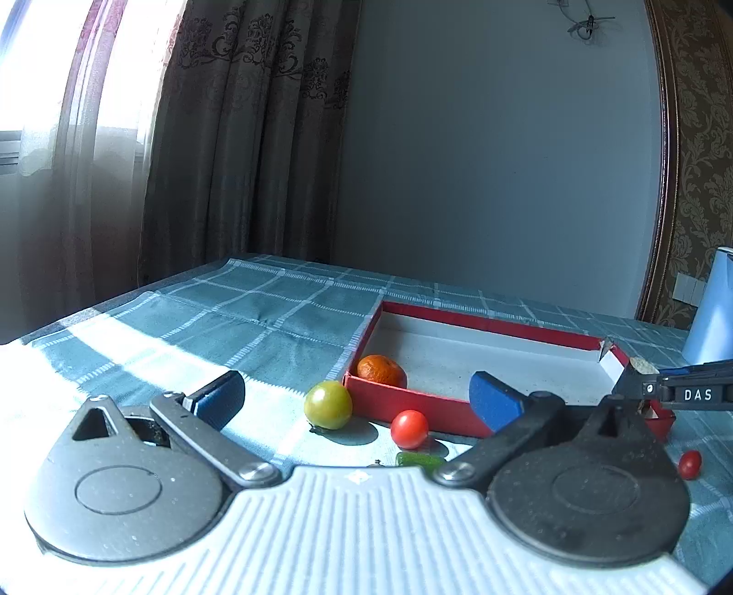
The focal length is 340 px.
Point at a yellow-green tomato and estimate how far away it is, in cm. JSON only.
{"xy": [326, 408], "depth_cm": 22.2}
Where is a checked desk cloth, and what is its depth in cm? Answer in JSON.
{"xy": [286, 323], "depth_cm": 39.6}
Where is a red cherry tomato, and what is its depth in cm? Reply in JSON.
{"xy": [408, 428], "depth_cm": 21.5}
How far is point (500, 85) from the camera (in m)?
0.999
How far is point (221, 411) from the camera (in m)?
0.110
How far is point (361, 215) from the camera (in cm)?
135.5
